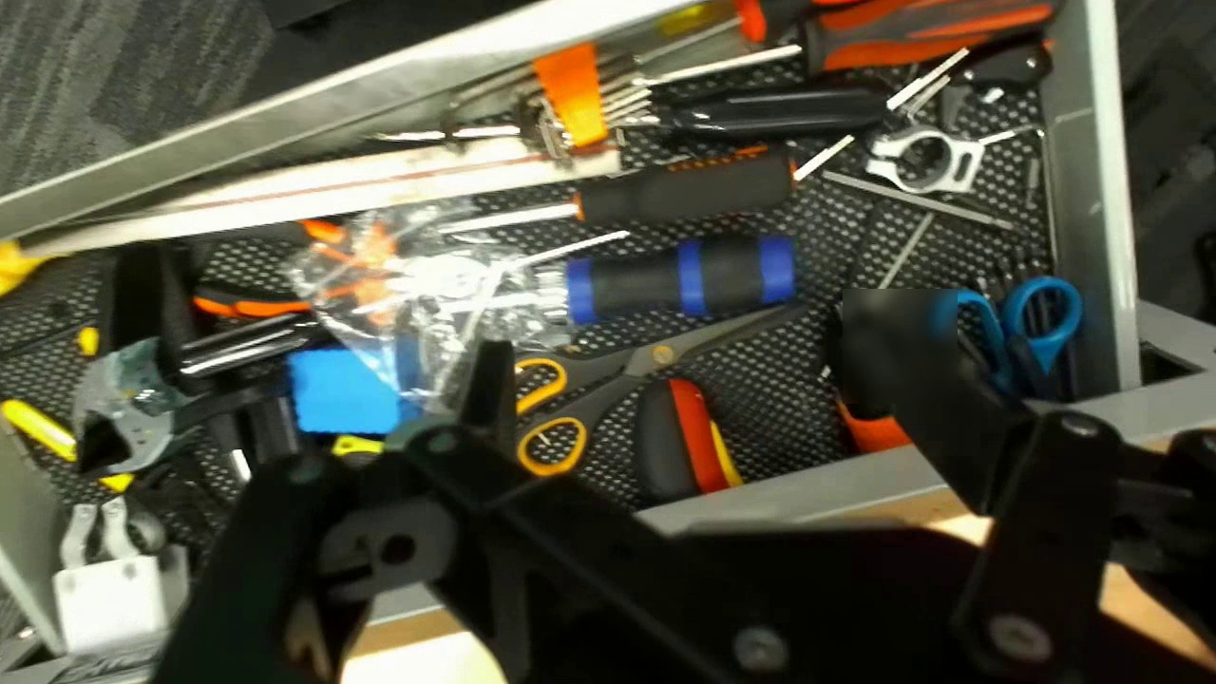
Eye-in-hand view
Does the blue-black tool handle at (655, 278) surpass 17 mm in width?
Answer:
Yes.
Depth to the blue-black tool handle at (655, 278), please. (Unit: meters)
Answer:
Roughly 0.370 m.
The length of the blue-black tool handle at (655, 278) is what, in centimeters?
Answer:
Roughly 12.4 cm.
